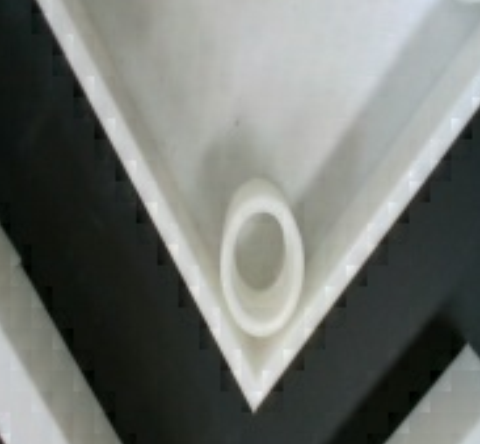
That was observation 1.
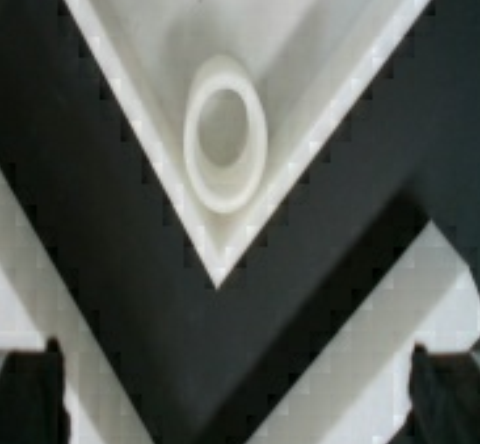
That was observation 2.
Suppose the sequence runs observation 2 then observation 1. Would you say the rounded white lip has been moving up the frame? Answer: no
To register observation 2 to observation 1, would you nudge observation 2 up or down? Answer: down
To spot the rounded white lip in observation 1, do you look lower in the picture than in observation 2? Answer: yes
